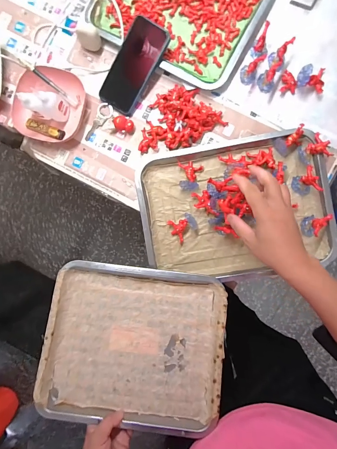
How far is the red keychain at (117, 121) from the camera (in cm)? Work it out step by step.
Opposite edges: (88, 130), (134, 130)
Physical span ≈ 9.1 cm
Span in pixels = 134 - 88 = 46 px
Focal length ≈ 260 px
Distance = focal length · physical span / span in pixels = 260 · 9.1 / 46 = 51.4 cm
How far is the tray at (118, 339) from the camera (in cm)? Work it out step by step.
Opposite edges: (44, 335), (223, 358)
Physical span ≈ 31.9 cm
Span in pixels = √((223 - 44)² + (358 - 335)²) = 180 px
Distance = focal length · physical span / span in pixels = 260 · 31.9 / 180 = 46.1 cm
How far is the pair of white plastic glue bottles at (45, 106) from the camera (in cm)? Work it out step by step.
Opposite edges: (15, 96), (69, 106)
Physical span ≈ 10.4 cm
Span in pixels = √((69 - 15)² + (106 - 96)²) = 55 px
Distance = focal length · physical span / span in pixels = 260 · 10.4 / 55 = 49.2 cm
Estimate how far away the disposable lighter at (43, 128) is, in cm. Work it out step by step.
Opposite edges: (26, 121), (64, 136)
Physical span ≈ 8.2 cm
Span in pixels = √((64 - 26)² + (136 - 121)²) = 41 px
Distance = focal length · physical span / span in pixels = 260 · 8.2 / 41 = 52.0 cm
